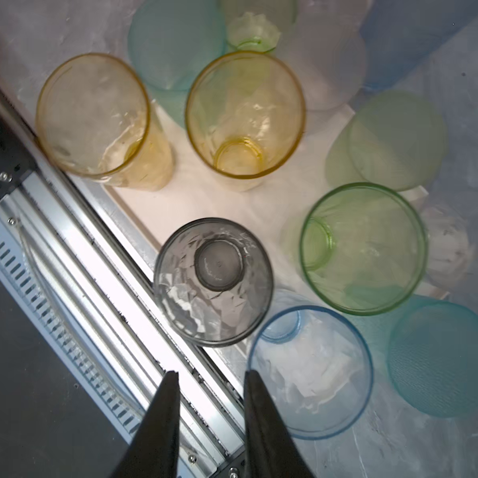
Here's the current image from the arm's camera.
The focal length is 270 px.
**Question:** How far forward along the gripper's pointing direction does the dimpled teal tumbler near [444, 357] sit relative to the gripper's fingertips?
A) 149mm
B) 20mm
C) 39mm
D) 77mm
**Answer:** D

**Question:** How far left or right should I steer the arm to line up with the dimpled teal tumbler near [444, 357]?
A) 174mm to the right
B) 174mm to the left
**Answer:** A

